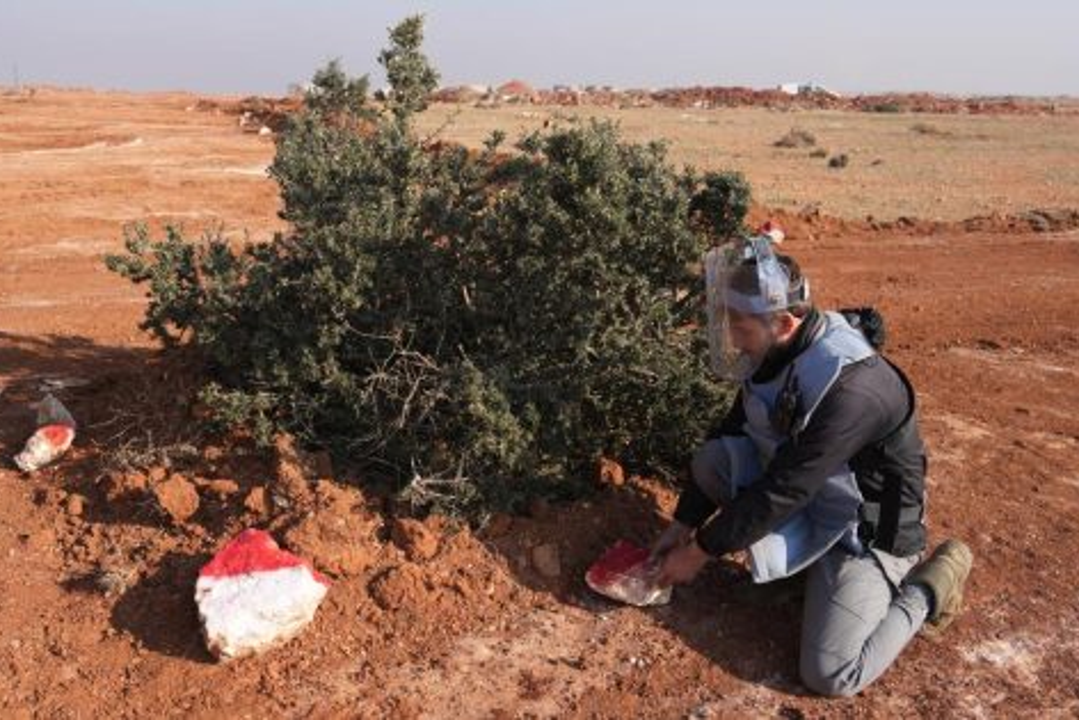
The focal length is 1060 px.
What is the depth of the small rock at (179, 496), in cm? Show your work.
Edge pixels: (157, 482), (192, 517)
Physical span ≈ 19.1 cm
Span in pixels = √((192 - 157)² + (517 - 482)²) = 49 px
Distance from the camera = focal length × physical span / span in pixels = 1060 × 19.1 / 49 = 413.2 cm
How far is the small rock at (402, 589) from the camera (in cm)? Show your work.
Edge pixels: (367, 586), (428, 586)
Physical span ≈ 21.7 cm
Span in pixels = 428 - 367 = 61 px
Distance from the camera = focal length × physical span / span in pixels = 1060 × 21.7 / 61 = 377.1 cm
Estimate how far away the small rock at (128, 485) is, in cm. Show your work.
Edge pixels: (102, 488), (148, 481)
Physical span ≈ 18.9 cm
Span in pixels = √((148 - 102)² + (488 - 481)²) = 47 px
Distance from the camera = focal length × physical span / span in pixels = 1060 × 18.9 / 47 = 426.3 cm
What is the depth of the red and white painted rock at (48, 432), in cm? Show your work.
Edge pixels: (58, 398), (26, 473)
Physical span ≈ 36.3 cm
Span in pixels = √((58 - 26)² + (473 - 398)²) = 82 px
Distance from the camera = focal length × physical span / span in pixels = 1060 × 36.3 / 82 = 469.2 cm
